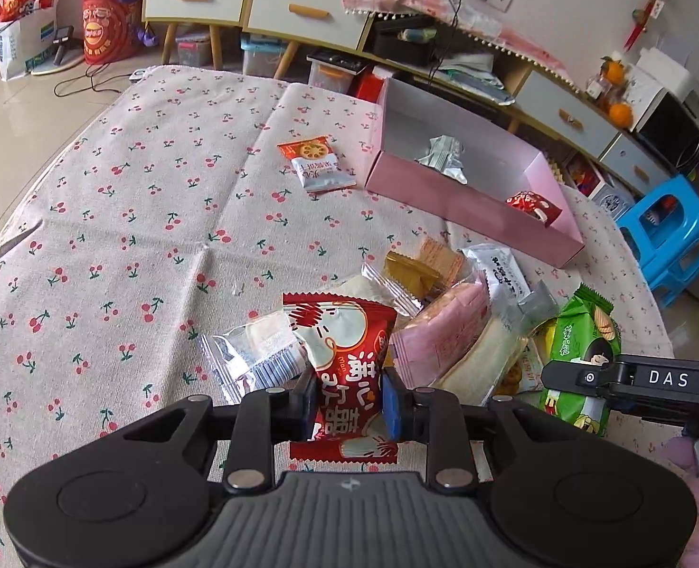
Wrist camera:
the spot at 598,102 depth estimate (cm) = 94.7
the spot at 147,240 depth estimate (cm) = 22.1
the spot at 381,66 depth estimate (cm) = 100.4
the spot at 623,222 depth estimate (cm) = 115.8
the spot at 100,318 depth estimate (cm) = 18.3
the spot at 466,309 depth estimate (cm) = 22.2
